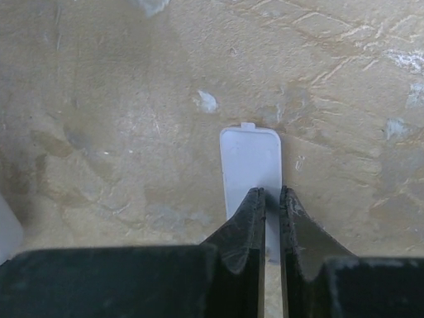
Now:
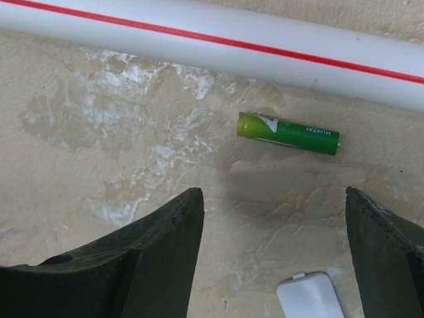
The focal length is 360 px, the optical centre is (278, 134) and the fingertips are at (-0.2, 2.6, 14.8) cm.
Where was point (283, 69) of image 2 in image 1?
out of view
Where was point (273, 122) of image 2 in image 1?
out of view
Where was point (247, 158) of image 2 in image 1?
out of view
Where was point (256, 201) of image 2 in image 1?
[331, 16]
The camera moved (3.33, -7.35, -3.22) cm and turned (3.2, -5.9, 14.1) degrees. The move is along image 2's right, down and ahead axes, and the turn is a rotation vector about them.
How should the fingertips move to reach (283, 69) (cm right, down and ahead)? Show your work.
In image 1: out of view, so can't triangulate
Estimated depth ≈ 12.9 cm
Right of the camera = (x − centre x) × depth ÷ focal length = (283 − 278) × 12.9 ÷ 360 = 0.2 cm
Down from the camera = (y − centre y) × depth ÷ focal length = (69 − 134) × 12.9 ÷ 360 = -2.3 cm
Offset = (right, down, depth) − fingertips = (0.2, -2.3, 12.9) − (-0.2, 2.6, 14.8) = (0.4, -4.9, -1.9) cm
Is that point where the fingertips would close? no
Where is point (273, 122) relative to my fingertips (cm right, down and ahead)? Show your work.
In image 1: out of view, so can't triangulate
Estimated depth ≈ 15.0 cm
Right of the camera = (x − centre x) × depth ÷ focal length = (273 − 278) × 15.0 ÷ 360 = -0.2 cm
Down from the camera = (y − centre y) × depth ÷ focal length = (122 − 134) × 15.0 ÷ 360 = -0.5 cm
Offset = (right, down, depth) − fingertips = (-0.2, -0.5, 15.0) − (-0.2, 2.6, 14.8) = (0.0, -3.1, 0.2) cm
Is that point where the fingertips would close? no
